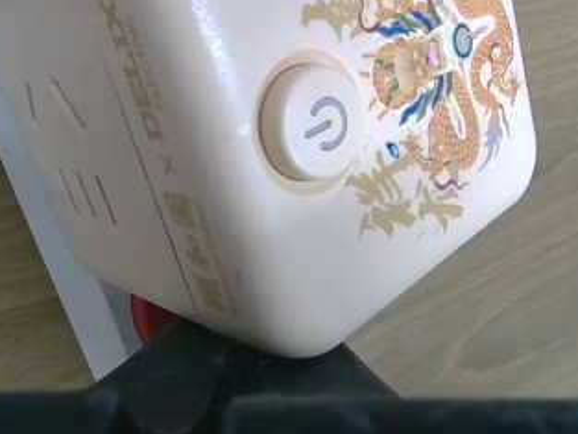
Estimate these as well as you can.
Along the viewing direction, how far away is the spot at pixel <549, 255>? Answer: 23.5 cm.
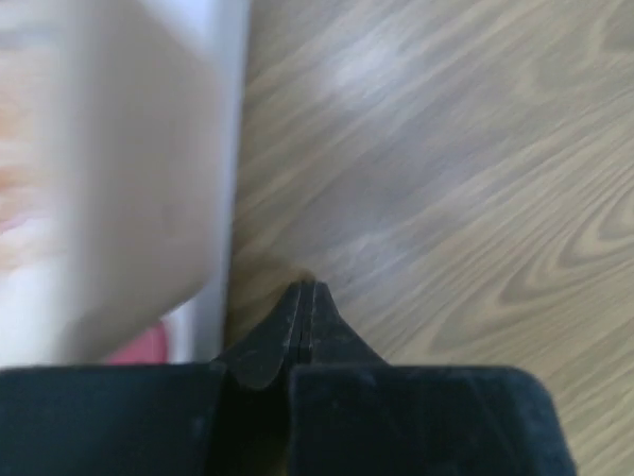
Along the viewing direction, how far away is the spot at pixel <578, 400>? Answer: 17.9 cm.
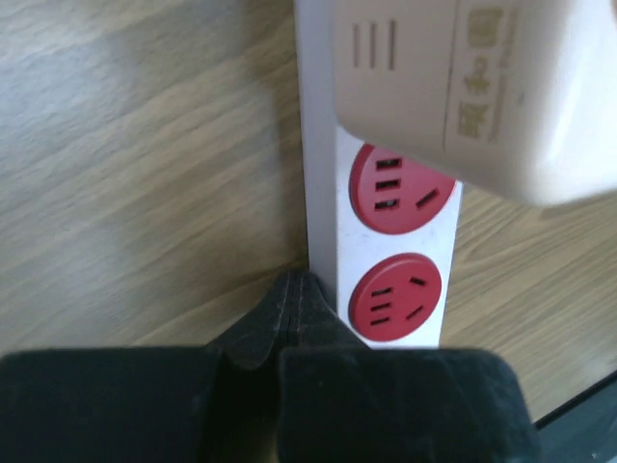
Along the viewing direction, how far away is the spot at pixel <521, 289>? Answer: 20.5 cm.
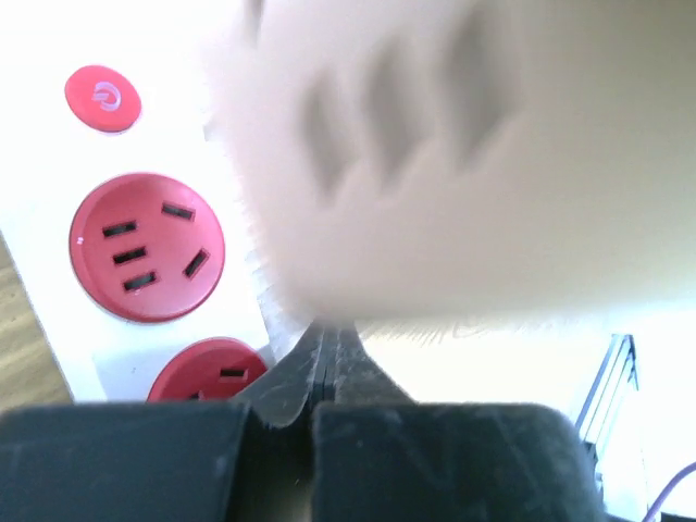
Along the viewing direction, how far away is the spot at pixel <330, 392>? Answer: 7.8 cm.
